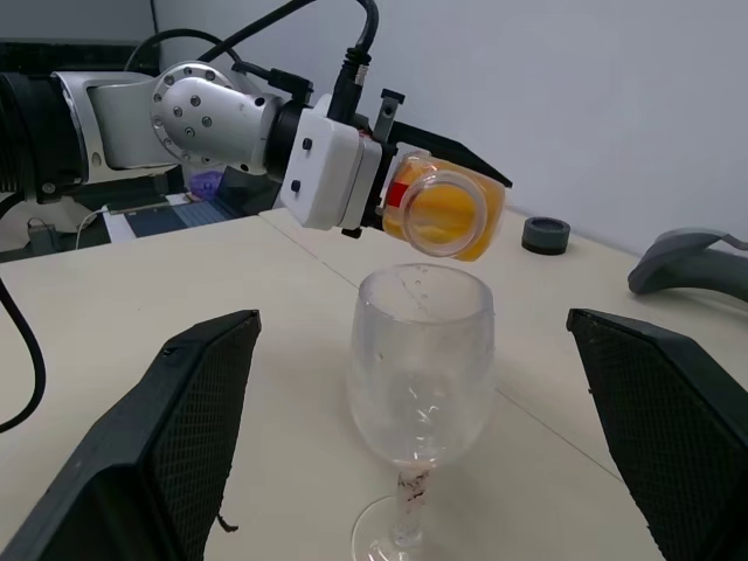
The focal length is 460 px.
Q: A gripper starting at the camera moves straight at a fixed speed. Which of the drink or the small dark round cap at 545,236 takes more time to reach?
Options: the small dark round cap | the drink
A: the small dark round cap
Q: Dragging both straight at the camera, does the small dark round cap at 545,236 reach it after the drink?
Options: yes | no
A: yes
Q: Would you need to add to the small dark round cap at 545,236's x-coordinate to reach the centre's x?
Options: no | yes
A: no
